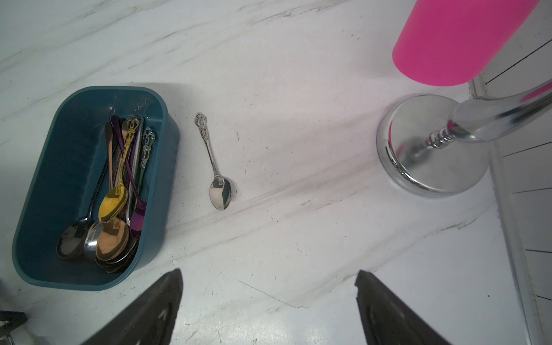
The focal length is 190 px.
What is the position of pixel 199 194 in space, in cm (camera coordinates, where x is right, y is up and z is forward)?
(-10.7, -3.2, 30.1)

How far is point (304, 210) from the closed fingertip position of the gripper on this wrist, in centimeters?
19.9

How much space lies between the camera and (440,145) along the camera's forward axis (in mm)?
273

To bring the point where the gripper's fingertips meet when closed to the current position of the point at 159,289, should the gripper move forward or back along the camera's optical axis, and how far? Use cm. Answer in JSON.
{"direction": "back", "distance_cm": 1.9}

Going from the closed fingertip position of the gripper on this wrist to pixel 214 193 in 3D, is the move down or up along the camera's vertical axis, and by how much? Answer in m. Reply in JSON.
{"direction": "up", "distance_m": 0.022}

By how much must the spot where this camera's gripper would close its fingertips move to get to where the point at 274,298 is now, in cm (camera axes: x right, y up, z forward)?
(0.8, -10.9, 16.7)

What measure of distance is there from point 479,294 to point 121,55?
0.68m

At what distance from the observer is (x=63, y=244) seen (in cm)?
26.8

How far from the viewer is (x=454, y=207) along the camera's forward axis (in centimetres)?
27.8

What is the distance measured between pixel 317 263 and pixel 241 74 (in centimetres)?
31.7

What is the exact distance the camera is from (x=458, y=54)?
168 mm

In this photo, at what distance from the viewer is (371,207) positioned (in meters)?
0.28

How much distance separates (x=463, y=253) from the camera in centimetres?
26.4

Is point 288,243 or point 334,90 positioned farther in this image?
point 334,90

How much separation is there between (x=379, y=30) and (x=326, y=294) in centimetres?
42.9

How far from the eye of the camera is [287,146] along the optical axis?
1.023ft

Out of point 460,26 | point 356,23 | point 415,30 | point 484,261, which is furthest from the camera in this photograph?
point 356,23

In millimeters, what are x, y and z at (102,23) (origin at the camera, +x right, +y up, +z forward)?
(-340, 286, 396)

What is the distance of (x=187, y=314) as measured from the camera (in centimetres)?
26.2

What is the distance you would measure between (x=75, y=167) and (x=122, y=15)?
1.029 ft

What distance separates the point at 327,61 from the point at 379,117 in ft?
0.43

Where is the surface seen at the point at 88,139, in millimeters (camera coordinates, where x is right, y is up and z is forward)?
(-289, 49, 310)

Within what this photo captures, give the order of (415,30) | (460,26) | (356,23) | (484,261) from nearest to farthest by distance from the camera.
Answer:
(460,26) → (415,30) → (484,261) → (356,23)

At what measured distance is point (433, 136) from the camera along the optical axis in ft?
0.90

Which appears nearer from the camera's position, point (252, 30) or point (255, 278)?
point (255, 278)

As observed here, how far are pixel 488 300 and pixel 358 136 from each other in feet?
0.85

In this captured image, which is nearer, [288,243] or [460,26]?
[460,26]
